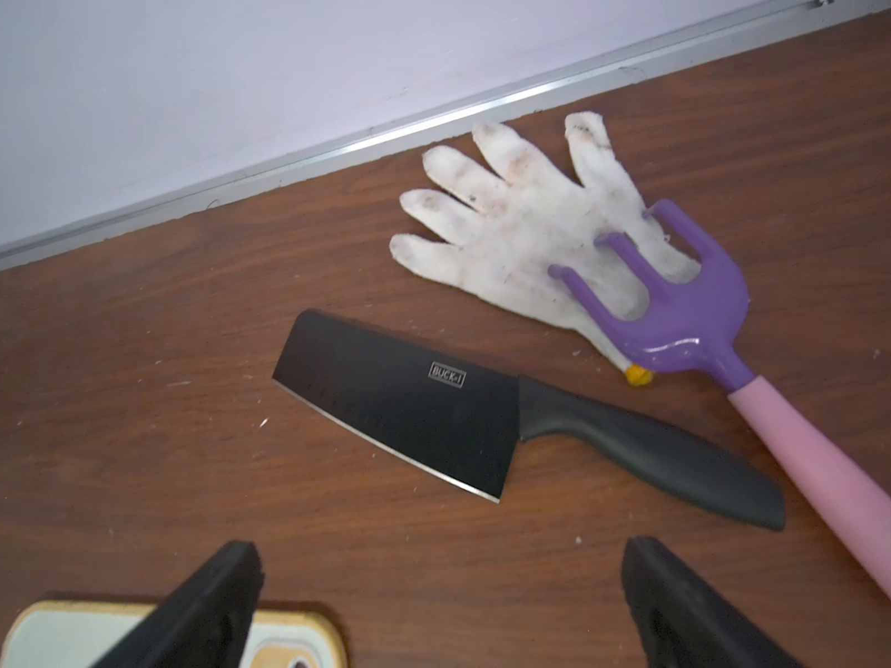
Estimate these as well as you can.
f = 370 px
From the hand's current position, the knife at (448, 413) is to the right.
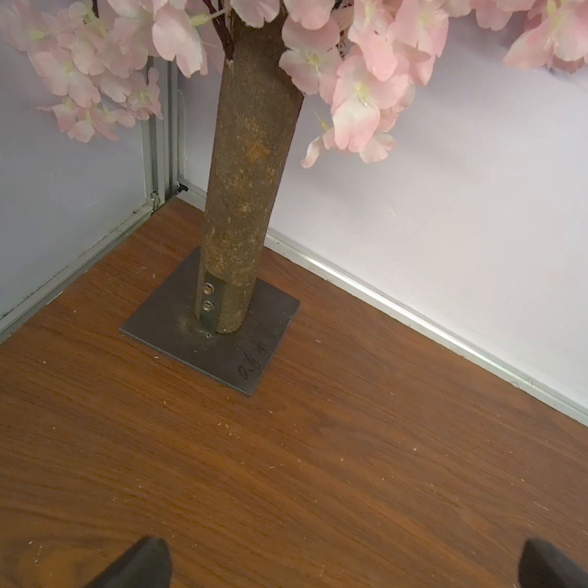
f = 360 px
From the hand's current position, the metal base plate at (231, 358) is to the left.
